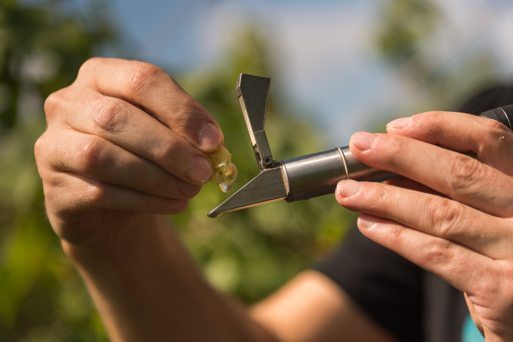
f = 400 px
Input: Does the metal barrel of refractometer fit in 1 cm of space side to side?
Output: no
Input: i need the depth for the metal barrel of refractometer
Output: 22.6 cm
